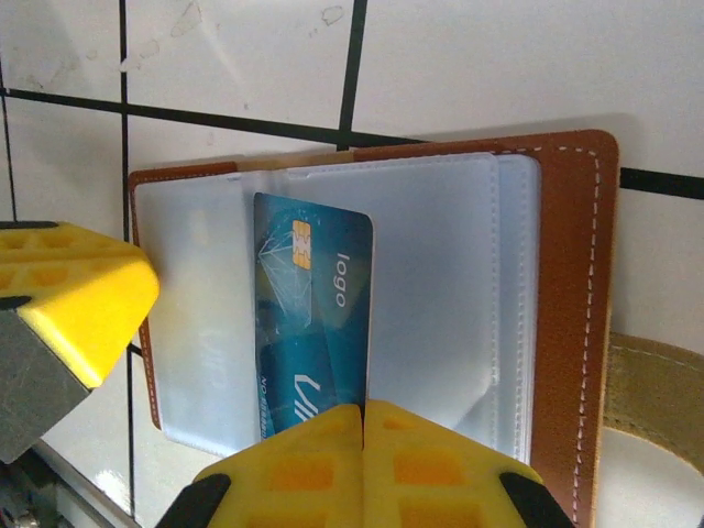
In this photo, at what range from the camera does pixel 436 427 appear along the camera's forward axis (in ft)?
0.254

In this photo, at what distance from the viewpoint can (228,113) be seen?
0.136 meters

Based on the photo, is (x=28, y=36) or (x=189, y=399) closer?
(x=189, y=399)

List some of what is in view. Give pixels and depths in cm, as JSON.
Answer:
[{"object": "blue card", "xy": [314, 319], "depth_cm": 10.9}]

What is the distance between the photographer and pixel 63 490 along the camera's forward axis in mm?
259

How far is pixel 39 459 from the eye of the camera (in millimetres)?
269

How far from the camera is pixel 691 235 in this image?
0.081m

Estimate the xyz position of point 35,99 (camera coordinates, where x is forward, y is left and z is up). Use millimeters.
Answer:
(195, 143, 77)

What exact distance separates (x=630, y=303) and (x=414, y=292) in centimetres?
4.5

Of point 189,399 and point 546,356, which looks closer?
point 546,356

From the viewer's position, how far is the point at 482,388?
0.322 ft

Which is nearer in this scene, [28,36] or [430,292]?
[430,292]

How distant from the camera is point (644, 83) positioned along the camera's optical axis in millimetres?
80

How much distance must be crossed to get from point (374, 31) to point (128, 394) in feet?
0.606

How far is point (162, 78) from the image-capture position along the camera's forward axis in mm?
149

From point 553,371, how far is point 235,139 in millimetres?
110

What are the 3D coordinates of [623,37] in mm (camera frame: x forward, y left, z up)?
(81, -51, 43)
